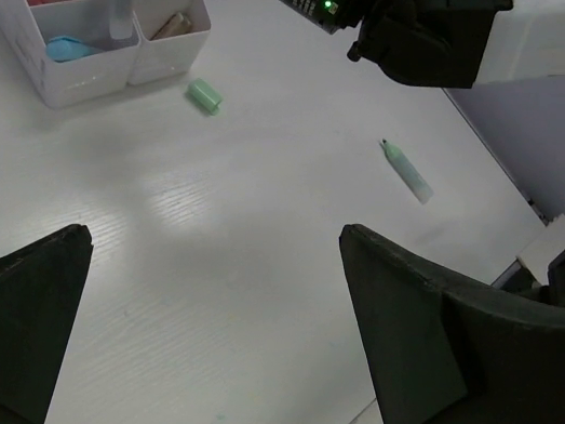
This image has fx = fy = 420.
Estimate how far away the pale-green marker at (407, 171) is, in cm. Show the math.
Actual span ≈ 10.6 cm
Opposite edges: (382, 141), (429, 199)
Span in pixels = √((429 − 382)² + (199 − 141)²) = 75 px
Distance from the camera = focal length × actual span / span in pixels = 420 × 10.6 / 75 = 59.4 cm
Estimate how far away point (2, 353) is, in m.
0.095
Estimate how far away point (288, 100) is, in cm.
57.4
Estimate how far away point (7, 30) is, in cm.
42.3
